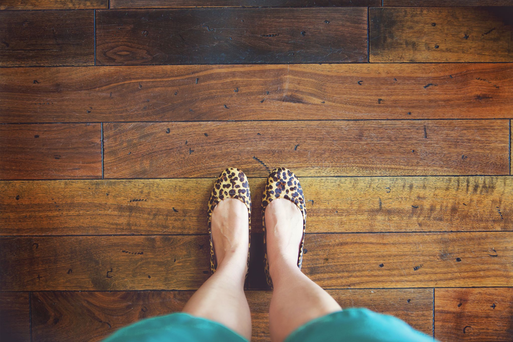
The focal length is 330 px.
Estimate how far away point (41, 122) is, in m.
0.677
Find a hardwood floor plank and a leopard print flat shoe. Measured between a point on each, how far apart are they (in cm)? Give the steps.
Hardwood floor plank: pixel (231, 36), depth ≈ 67.4 cm
Leopard print flat shoe: pixel (286, 191), depth ≈ 66.5 cm
Difference in the image plane ≈ 33.6 cm
Depth difference = 67.4 - 66.5 = 0.9 cm
Total distance = √(difference in the image plane² + depth difference²) = √(33.6² + 0.9²) = 33.6 cm
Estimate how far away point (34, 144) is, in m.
0.677
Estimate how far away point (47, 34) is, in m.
0.676
